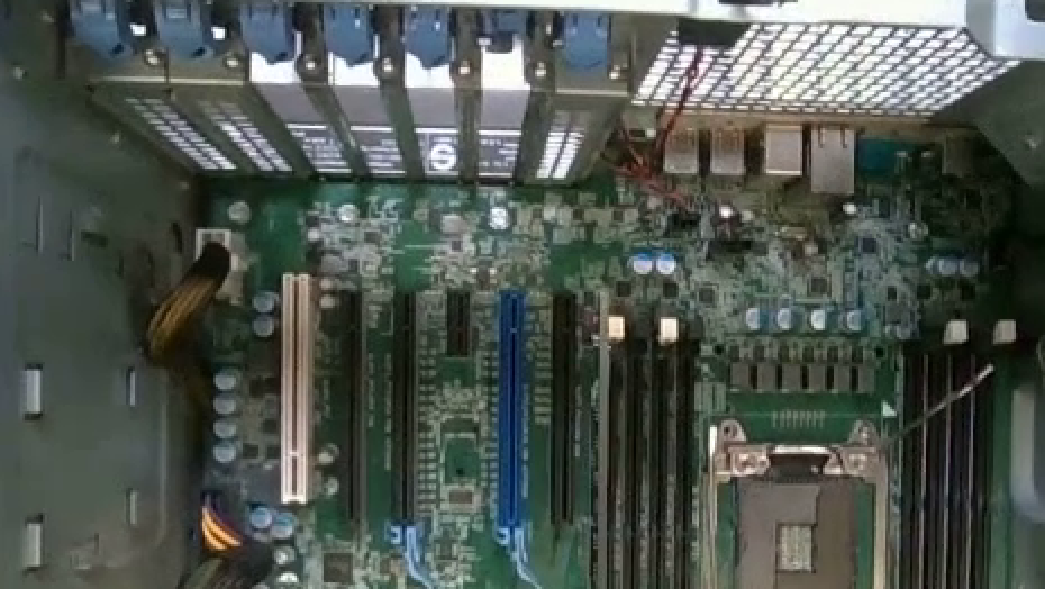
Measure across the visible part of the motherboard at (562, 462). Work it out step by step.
True size ≈ 32.2 cm
Edges: (206, 460), (1004, 465)
Size in the image = √((1004 - 206)² + (465 - 460)²) = 798 px
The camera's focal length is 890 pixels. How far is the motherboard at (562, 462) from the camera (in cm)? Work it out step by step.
Depth = focal length × true size / size in the image = 890 × 32.2 / 798 = 35.9 cm
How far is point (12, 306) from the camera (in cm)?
20.8
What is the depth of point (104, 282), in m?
0.263
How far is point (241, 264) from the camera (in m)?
0.333
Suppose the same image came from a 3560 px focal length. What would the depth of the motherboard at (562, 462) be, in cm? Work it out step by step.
Depth = focal length × true size / size in the image = 3560 × 32.2 / 798 = 143.6 cm
